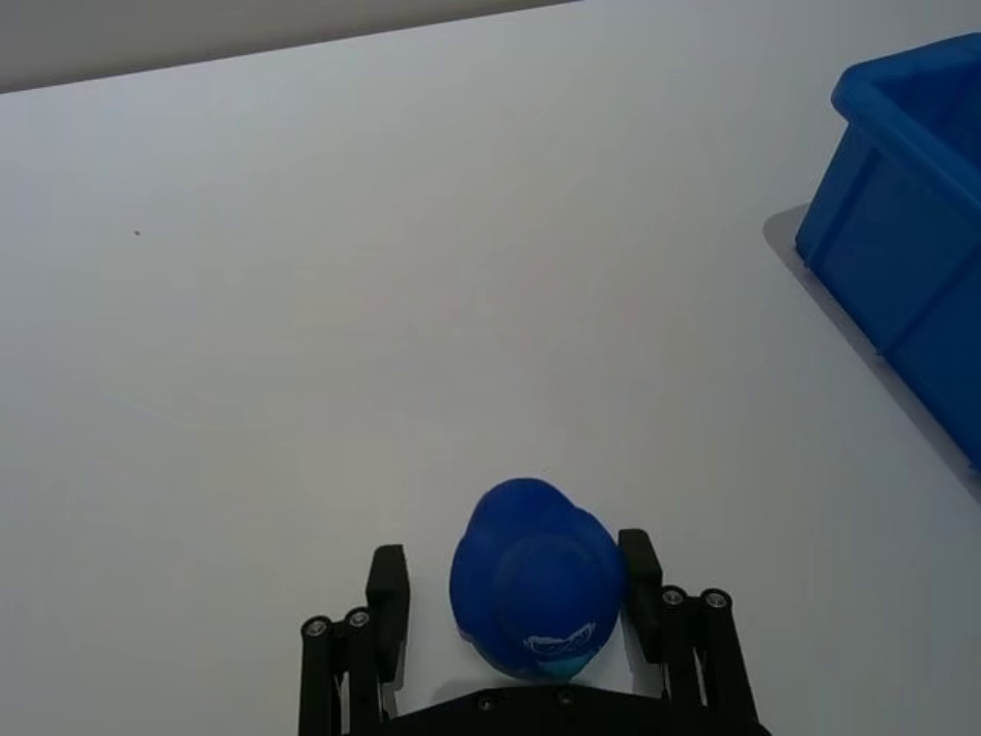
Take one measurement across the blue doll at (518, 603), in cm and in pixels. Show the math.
True size ≈ 4.7 cm
Edge pixels: (481, 654), (586, 513)
Size in the image = sqrt((586 - 481)^2 + (654 - 513)^2) = 176 px
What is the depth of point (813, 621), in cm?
17.3
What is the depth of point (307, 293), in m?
0.25
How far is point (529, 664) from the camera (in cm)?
14.5
